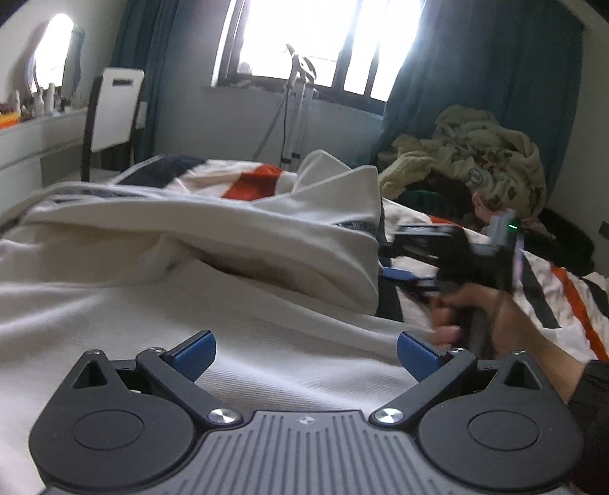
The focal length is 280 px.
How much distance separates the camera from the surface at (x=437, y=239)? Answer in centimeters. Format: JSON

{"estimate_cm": 29.5}

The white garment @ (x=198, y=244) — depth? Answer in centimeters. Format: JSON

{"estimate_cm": 26.4}

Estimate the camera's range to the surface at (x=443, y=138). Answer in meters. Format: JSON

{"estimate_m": 1.339}

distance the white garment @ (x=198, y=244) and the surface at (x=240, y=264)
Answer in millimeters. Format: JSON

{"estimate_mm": 48}

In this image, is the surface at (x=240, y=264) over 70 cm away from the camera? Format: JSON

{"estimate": false}

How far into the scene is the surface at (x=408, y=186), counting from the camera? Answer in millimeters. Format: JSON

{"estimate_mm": 1226}

